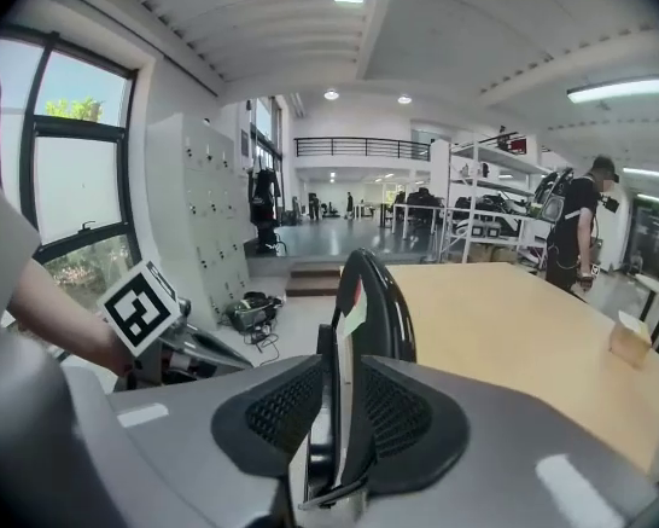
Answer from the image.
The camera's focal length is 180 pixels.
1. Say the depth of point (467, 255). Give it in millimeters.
about 2069 millimeters
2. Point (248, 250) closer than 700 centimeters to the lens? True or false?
true
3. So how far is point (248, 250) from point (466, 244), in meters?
about 3.269 meters
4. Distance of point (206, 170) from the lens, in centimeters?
about 137.9 centimeters
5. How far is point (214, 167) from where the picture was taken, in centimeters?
about 147.1 centimeters
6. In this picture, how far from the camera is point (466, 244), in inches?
about 80.2 inches
